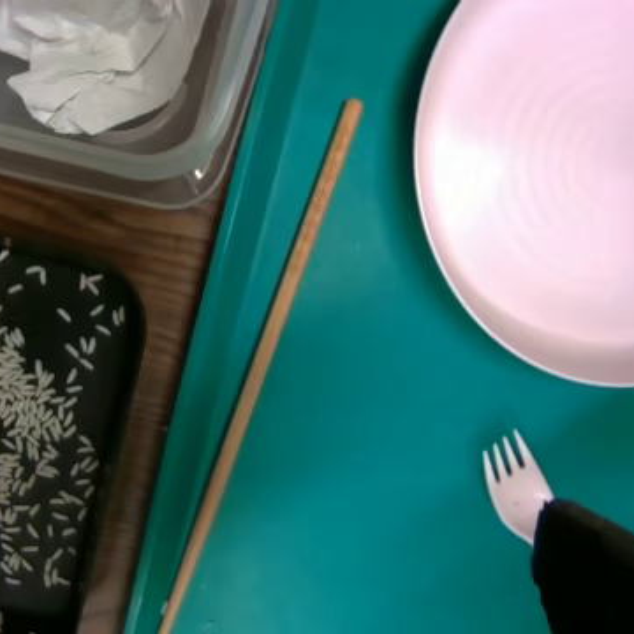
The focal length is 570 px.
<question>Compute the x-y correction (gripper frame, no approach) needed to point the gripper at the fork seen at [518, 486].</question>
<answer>11.0 cm to the right, 10.3 cm down</answer>
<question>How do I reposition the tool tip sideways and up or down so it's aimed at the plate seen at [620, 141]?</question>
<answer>14.8 cm to the right, 3.4 cm up</answer>
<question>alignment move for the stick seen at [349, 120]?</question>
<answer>3.3 cm to the right, 4.3 cm up</answer>
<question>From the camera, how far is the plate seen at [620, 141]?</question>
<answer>about 23.7 cm</answer>
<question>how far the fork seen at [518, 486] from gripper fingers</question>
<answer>about 19.3 cm</answer>
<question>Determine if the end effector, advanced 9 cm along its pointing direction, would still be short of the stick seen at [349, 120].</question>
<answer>yes</answer>
